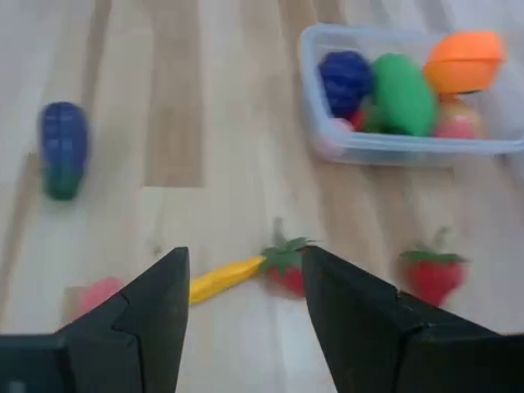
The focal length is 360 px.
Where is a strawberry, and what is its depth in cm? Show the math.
Location: (436, 268)
Endpoints: (411, 285), (459, 255)
Span in the image = √((459 − 411)² + (285 − 255)²) = 57 px
True span ≈ 3.6 cm
Depth = focal length × true span / span in the image = 360 × 3.6 / 57 = 22.7 cm
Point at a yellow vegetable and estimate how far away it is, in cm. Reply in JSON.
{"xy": [237, 272], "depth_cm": 22.9}
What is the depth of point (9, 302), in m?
0.213
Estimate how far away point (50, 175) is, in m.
0.228
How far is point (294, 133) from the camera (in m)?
0.305
